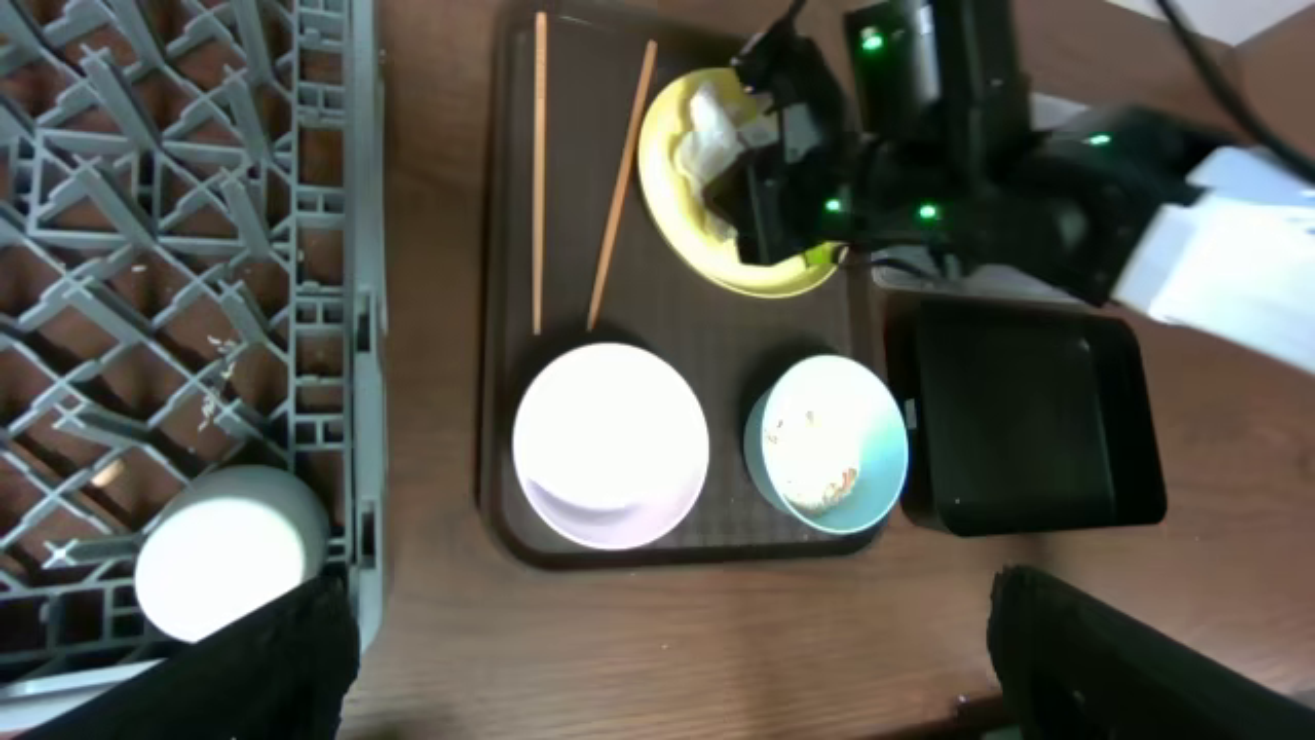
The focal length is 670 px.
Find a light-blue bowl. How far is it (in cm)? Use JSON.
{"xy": [829, 383], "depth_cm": 48.6}
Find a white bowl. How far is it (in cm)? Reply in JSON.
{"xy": [609, 432], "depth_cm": 43.1}
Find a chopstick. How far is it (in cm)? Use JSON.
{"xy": [650, 50], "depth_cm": 50.9}
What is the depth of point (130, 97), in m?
0.317
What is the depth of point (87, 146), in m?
0.347
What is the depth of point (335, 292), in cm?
38.2
